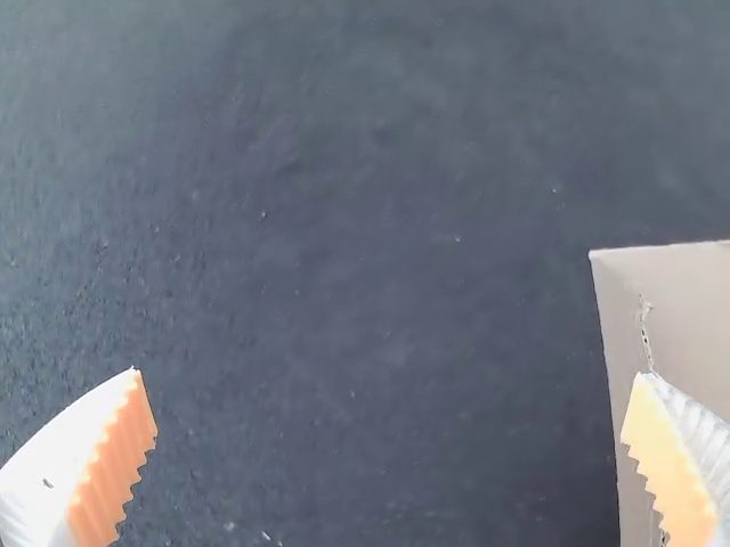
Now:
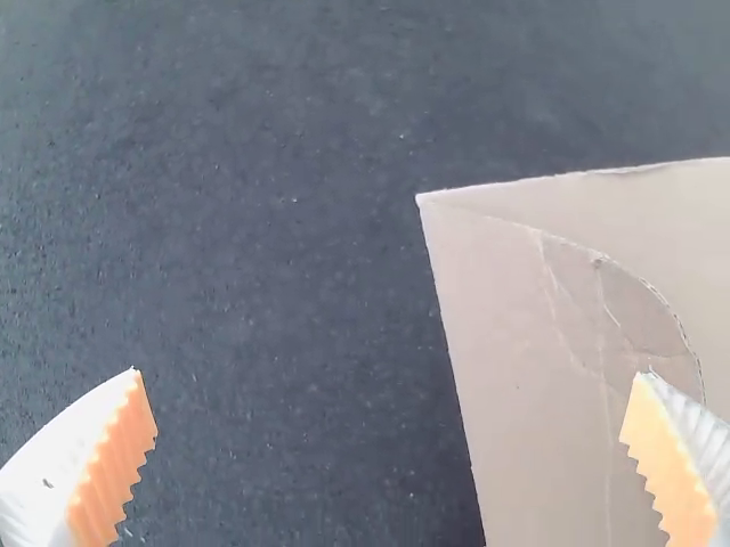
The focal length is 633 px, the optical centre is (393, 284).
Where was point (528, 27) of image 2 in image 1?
[660, 96]
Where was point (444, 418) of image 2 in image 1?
[575, 450]
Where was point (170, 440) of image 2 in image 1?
[321, 452]
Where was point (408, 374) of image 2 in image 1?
[548, 408]
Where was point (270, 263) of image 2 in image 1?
[431, 296]
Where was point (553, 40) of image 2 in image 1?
[681, 110]
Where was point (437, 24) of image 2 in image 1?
[581, 86]
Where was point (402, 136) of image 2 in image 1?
[554, 190]
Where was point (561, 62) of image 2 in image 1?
[688, 131]
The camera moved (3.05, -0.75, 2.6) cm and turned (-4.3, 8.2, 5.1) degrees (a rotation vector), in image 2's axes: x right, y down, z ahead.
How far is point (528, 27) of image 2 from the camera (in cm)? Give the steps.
Same point in image 1: (660, 96)
Lens distortion: too large to triangulate
Estimated depth ≈ 39.3 cm
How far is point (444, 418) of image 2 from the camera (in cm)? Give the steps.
Same point in image 1: (575, 450)
Lens distortion: too large to triangulate
Estimated depth ≈ 28.3 cm
